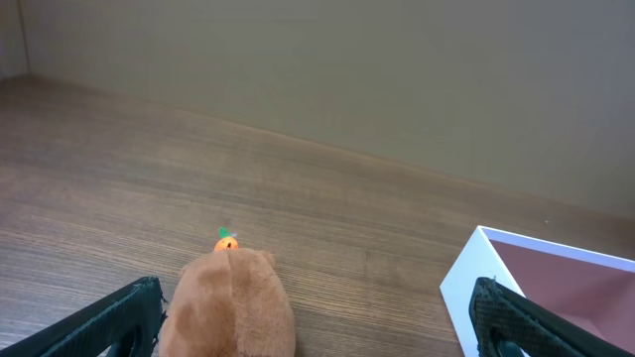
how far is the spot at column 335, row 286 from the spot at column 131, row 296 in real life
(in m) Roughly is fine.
0.27 m
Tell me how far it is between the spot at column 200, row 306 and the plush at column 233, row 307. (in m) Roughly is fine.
0.02 m
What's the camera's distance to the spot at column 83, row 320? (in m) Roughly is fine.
0.07 m
